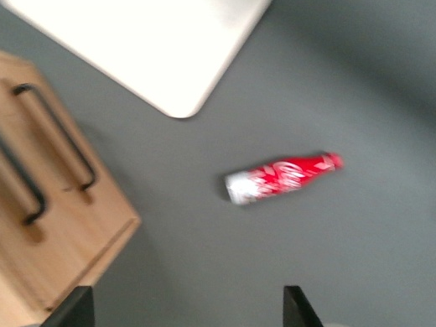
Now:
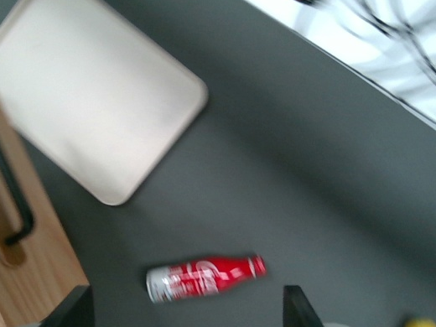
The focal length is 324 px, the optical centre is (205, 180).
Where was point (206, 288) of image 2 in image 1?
[288, 186]
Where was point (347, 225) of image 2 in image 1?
[412, 116]
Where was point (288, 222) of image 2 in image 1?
[356, 118]
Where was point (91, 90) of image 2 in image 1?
out of view
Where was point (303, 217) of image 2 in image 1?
[370, 112]
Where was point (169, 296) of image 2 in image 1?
[253, 197]
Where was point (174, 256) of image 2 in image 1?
[248, 161]
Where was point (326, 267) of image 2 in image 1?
[392, 158]
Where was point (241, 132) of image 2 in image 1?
[307, 30]
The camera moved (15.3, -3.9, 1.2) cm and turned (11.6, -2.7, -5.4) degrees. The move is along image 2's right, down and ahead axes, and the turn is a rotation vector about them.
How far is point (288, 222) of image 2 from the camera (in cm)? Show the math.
In image 1: (356, 118)
Lens distortion: small
Without the rotation = (356, 118) rotated by (-11.6, 2.7, 5.4) degrees = (375, 199)
Shift in x = 375 - 288 = 87 px
Pixels from centre = 375 - 205 = 170 px
Depth = (focal length × move right - pixels from centre × move ahead) / shift = (324 × 15.3 - 170 × 1.2) / 87 = (4957.2 - 204) / 87 = 4753.2 / 87 = 54.6 cm
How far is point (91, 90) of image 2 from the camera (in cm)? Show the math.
In image 1: out of view, so can't triangulate
Estimated depth ≈ 57.8 cm
